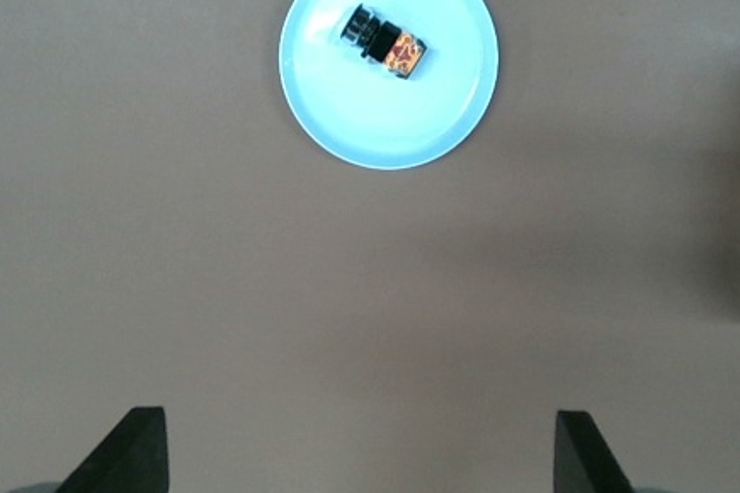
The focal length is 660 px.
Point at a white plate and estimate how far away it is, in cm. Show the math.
Pixel: (371, 118)
Opposite edges: (279, 58), (497, 58)
Apparent span = 497 − 279 = 218 px
Physical span ≈ 18.5 cm
Depth = focal length × physical span / apparent span = 660 × 18.5 / 218 = 56.0 cm
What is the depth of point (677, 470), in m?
0.664
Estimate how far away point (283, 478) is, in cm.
65.9
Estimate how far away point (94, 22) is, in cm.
56.7
